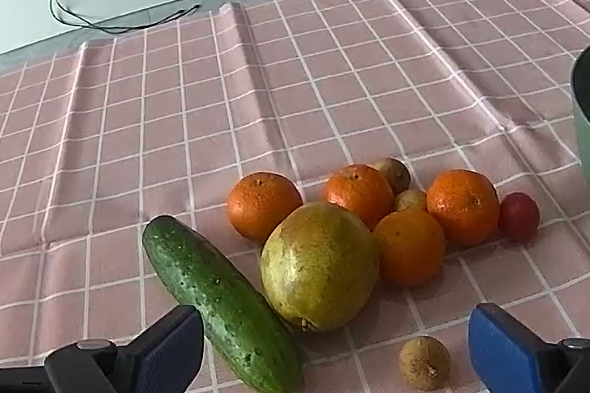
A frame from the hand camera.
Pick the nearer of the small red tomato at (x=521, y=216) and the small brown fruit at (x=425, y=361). small brown fruit
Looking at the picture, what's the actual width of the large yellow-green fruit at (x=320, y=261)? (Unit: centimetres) 6.0
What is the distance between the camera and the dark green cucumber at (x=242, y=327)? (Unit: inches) 11.8
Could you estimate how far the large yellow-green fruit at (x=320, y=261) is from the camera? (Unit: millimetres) 303
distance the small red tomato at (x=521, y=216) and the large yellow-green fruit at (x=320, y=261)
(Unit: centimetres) 13.1
